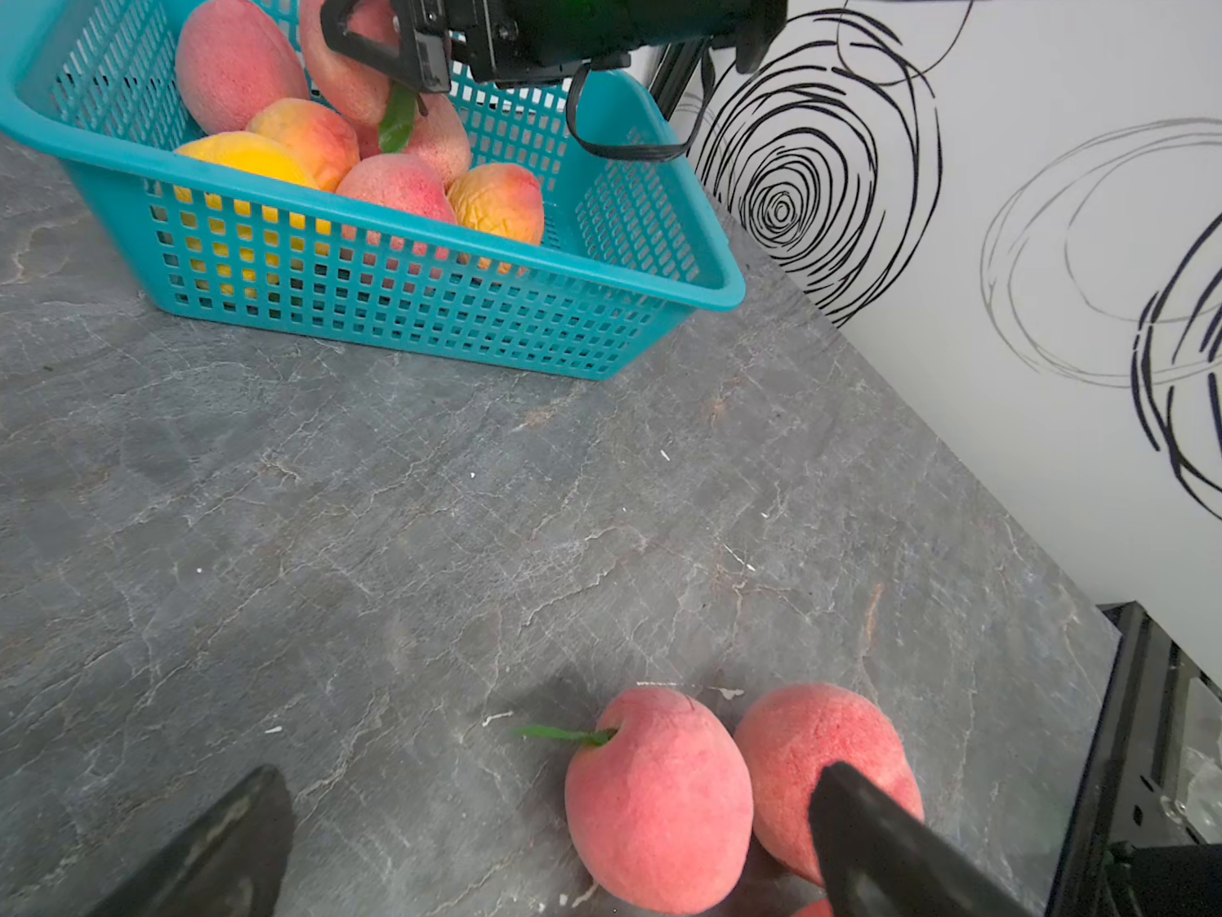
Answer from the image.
(1) Taking the fruit at (660, 810) as the fixed target, in which direction, right or left, must the pink-red toy peach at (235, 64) travel within the frame?
Solution: right
(2) On screen, must the fruit at (660, 810) move down or up to reach the pink-red toy peach?
Solution: up
(3) To reach the turquoise basket at (251, 252), which way would the fruit at (660, 810) need to slide across the image, right or left?
Solution: left
(4) Is the measured width of the fruit at (660, 810) above 30 millimetres? Yes or no?
Solution: yes
(5) depth check: moving the fruit at (660, 810) to the pink-red toy peach, does it go closer to the camera or farther from it?
Solution: farther
(6) To get the pink-red toy peach onto the turquoise basket at (251, 252), is the required image direction down or up?
Solution: down
